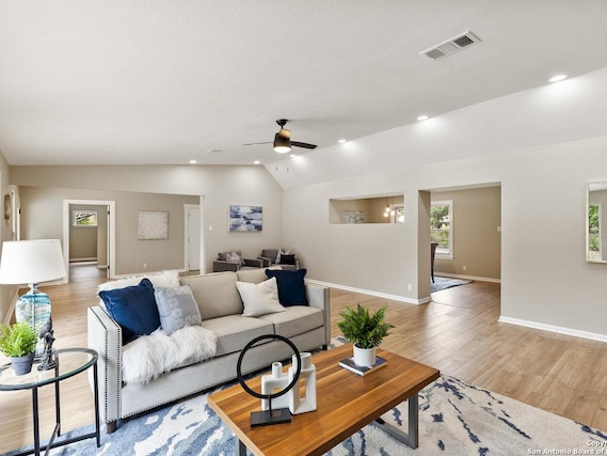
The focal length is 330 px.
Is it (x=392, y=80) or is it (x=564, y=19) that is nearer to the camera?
(x=564, y=19)

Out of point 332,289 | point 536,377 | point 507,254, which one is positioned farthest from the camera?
point 332,289

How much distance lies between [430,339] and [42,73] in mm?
4321

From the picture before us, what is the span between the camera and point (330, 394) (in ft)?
5.61

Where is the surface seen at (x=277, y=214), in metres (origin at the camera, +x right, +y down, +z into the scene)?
(-0.66, -0.36, 8.42)

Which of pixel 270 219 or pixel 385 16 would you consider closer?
pixel 385 16

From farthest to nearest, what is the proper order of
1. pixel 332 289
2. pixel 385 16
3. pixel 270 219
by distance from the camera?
pixel 270 219
pixel 332 289
pixel 385 16

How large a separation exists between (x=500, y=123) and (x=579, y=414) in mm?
3159

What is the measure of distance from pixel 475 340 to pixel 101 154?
5830mm

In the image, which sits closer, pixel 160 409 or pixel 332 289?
pixel 160 409

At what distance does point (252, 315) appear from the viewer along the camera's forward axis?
3.11m

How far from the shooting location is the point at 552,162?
4.10 m

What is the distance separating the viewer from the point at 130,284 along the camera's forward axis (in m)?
2.72

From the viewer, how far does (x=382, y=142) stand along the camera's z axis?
532 centimetres

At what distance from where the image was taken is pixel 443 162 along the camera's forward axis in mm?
5176

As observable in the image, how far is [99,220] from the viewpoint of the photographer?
33.3 ft

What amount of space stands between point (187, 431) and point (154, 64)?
2444 millimetres

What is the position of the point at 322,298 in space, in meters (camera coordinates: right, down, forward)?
(0.20, 0.73, 3.42)

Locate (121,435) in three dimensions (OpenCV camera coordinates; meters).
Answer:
(-1.14, 1.30, 2.05)

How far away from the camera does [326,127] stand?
14.7 ft

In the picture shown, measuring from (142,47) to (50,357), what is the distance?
194 centimetres

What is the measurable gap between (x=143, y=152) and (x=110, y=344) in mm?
3928

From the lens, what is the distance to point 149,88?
2.66m
